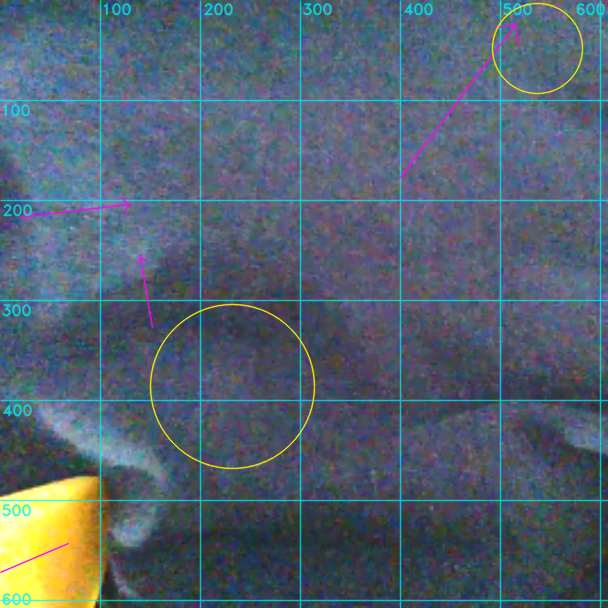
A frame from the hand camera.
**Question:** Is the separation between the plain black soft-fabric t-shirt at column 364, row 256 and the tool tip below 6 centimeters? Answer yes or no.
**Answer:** Yes.

